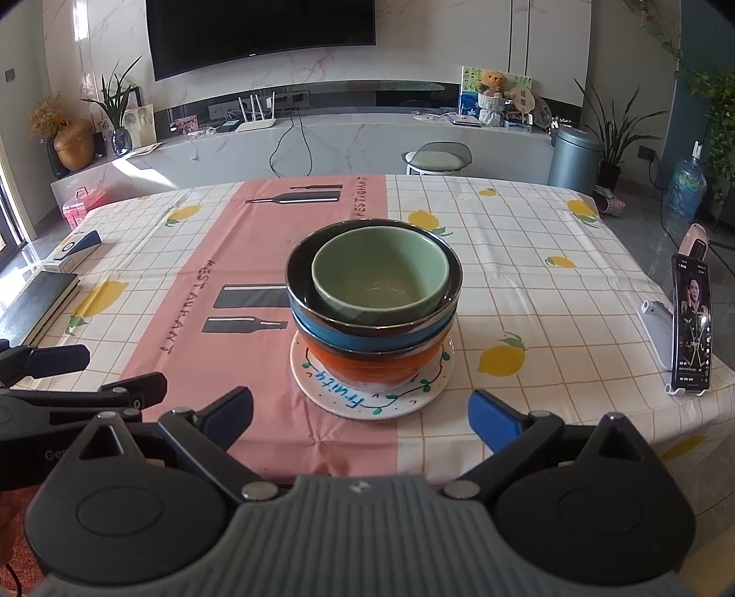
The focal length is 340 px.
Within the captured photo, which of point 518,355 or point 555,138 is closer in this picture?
point 518,355

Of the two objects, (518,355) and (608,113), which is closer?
(518,355)

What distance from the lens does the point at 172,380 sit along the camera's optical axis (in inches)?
11.87

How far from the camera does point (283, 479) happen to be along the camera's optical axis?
0.235 metres

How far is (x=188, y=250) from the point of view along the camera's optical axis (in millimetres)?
477

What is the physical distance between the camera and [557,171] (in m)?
1.327

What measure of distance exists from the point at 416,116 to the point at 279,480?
5.574 ft

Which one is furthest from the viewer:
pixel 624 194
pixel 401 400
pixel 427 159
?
pixel 624 194

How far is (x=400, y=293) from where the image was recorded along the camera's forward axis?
0.912 feet

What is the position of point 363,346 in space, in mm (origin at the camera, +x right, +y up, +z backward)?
(1, -23, -213)

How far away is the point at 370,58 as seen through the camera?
136.4cm

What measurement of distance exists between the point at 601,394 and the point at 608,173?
175.3 centimetres

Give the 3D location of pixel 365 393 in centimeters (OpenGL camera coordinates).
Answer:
(0.4, -6.9, -27.9)

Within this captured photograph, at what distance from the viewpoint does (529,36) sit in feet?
3.836

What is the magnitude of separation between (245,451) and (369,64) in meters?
1.749

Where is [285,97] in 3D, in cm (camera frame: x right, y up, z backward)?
(-39.1, 109.2, -150.5)

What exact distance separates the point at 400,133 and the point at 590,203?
1048 millimetres

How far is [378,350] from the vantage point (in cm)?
21.5

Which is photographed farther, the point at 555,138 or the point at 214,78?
the point at 214,78

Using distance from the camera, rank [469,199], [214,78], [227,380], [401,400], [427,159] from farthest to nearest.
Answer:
[214,78] > [427,159] > [469,199] > [227,380] > [401,400]

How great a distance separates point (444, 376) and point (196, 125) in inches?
77.76

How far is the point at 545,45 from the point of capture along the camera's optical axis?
3.891 feet

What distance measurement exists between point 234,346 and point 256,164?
1474 mm
